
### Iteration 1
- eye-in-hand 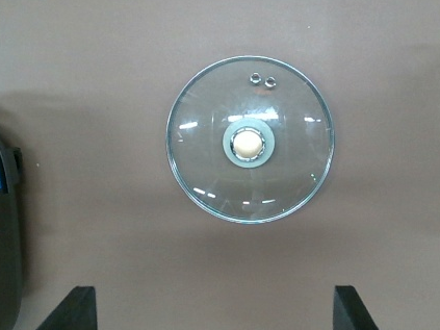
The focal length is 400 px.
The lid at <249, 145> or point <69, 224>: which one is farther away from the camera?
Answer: Point <69, 224>.
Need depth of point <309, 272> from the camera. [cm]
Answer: 59.4 cm.
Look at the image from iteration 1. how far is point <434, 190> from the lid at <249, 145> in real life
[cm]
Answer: 27.7 cm.
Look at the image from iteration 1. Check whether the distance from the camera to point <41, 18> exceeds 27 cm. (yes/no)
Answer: Yes.

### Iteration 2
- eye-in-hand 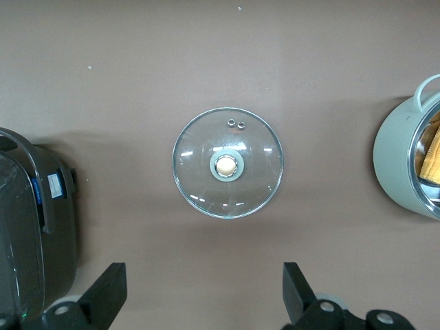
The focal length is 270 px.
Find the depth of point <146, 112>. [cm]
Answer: 57.0 cm.

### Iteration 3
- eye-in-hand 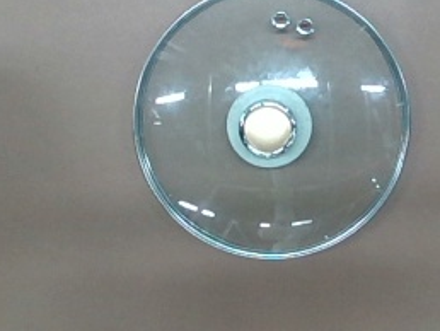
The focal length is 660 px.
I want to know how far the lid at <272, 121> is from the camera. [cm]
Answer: 51.4 cm.
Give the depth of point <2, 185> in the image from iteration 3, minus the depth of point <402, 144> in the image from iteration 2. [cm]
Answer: 15.5 cm.
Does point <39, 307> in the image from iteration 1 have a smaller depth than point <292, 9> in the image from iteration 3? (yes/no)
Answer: No.
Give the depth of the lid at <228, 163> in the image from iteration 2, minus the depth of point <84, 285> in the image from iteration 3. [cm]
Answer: -9.5 cm.
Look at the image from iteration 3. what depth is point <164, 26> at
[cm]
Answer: 56.8 cm.
